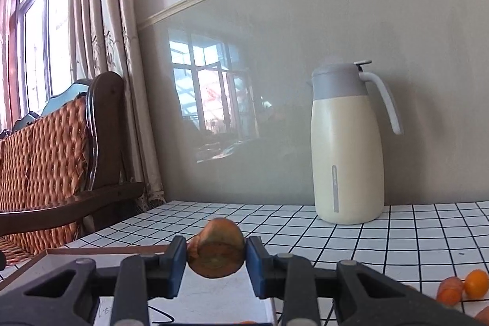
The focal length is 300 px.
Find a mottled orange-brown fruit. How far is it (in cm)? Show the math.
Location: (218, 254)
Endpoints: (196, 272), (239, 230)
Size in pixels = sqrt((239 - 196)^2 + (272 - 230)^2) = 60 px
Actual size ≈ 2.7 cm
Depth = focal length * actual size / size in pixels = 300 * 2.7 / 60 = 13.5 cm
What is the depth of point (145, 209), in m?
0.879
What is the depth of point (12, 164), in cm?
118.4
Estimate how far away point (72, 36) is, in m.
0.902
